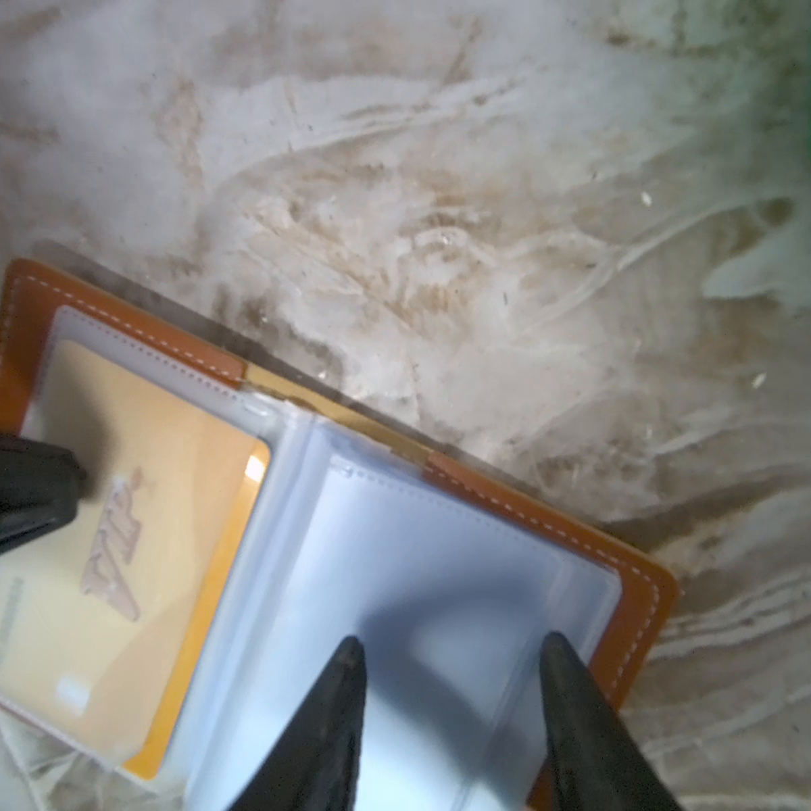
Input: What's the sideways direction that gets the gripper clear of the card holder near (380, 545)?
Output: right
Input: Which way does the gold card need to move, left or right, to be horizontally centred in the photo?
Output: right
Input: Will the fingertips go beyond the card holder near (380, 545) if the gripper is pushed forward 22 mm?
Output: Yes.
